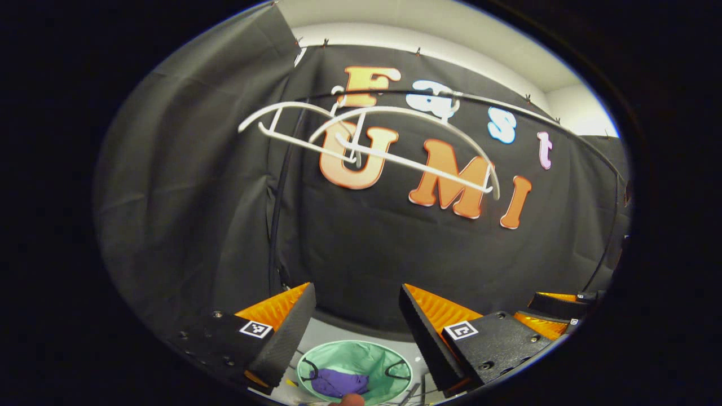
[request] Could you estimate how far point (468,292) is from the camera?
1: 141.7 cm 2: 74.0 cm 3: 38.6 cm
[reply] 2
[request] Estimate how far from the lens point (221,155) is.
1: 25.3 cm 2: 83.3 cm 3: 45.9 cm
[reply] 3
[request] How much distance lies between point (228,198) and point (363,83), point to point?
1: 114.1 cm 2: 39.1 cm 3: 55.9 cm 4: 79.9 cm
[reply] 4
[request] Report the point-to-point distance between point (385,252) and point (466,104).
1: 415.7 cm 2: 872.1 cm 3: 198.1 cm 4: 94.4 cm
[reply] 4
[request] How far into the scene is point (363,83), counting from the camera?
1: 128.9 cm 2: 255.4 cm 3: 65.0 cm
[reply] 3
